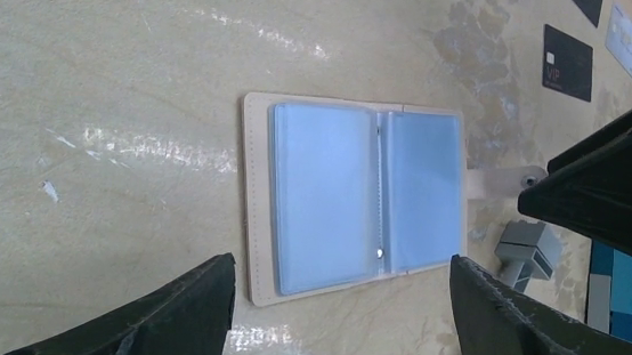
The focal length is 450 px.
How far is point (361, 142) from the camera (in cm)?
25.1
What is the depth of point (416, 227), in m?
0.278
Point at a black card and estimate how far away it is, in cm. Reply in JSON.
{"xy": [567, 56], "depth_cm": 39.6}
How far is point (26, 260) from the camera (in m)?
0.164
